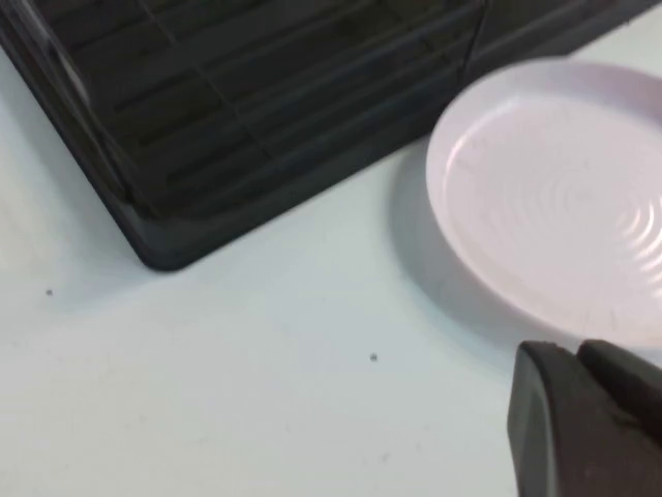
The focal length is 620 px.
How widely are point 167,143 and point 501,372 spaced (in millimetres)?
207

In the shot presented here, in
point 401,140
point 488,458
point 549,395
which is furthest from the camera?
point 401,140

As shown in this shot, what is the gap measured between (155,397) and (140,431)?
0.017 m

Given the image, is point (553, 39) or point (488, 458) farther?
point (553, 39)

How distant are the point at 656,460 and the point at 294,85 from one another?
0.315 meters

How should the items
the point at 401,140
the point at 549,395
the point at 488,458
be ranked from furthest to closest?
the point at 401,140, the point at 488,458, the point at 549,395

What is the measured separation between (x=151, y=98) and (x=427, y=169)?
159mm

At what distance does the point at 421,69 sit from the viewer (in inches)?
14.36

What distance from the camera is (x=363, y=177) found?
360 mm

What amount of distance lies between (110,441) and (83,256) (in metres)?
0.104

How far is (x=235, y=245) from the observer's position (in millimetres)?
339

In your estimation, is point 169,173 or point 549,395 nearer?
point 549,395

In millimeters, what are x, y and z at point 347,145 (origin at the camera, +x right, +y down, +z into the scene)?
(13, -62, 347)

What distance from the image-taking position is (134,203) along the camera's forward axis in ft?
1.043

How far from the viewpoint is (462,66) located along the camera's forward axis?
0.372m

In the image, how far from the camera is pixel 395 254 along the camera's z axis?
0.334 meters

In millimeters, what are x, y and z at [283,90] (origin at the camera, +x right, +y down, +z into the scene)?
(-23, -94, 356)

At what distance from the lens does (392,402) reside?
0.961 feet

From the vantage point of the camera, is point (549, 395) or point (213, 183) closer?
point (549, 395)

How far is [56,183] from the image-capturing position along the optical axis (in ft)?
1.198

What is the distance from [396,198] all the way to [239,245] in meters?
0.092

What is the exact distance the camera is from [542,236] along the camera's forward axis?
334mm

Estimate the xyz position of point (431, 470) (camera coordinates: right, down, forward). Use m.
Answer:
(0.047, 0.094, 0.277)
